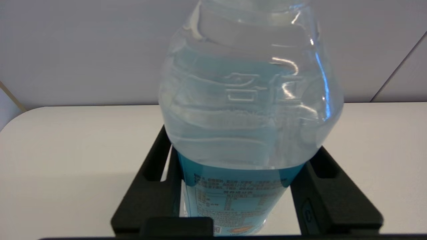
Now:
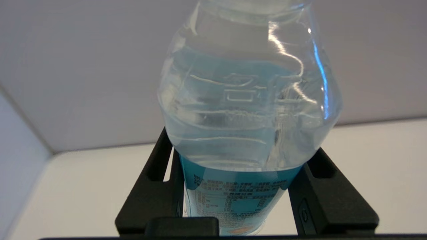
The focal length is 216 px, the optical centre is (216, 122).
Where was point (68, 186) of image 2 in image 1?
[41, 161]
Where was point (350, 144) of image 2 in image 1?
out of view
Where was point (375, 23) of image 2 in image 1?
out of view
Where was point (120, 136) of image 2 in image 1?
[140, 80]
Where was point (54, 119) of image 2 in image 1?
[13, 28]
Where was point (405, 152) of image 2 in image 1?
out of view
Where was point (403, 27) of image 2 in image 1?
out of view
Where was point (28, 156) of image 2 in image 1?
out of view
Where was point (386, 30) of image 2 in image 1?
out of view
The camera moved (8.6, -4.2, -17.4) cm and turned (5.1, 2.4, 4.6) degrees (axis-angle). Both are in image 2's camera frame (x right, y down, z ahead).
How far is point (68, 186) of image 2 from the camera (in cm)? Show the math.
Same point in image 1: (41, 161)
Lens distortion: small
With the camera's turn undone = (41, 161) rotated by (-5.1, -2.4, -4.6) degrees = (26, 198)
Parallax in x = 26 - 68 = -42 px
Pixels from centre = 26 - 216 = -190 px
Depth = (focal length * move right - pixels from centre * move ahead) / parallax = (216 * 8.6 - (-190) * (-17.4)) / (-42) = (1857.6 - 3306) / (-42) = -1448.4 / (-42) = 34.5 cm
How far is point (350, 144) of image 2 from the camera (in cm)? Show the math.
Same point in image 1: out of view, so can't triangulate
Depth by eye: about 43.6 cm
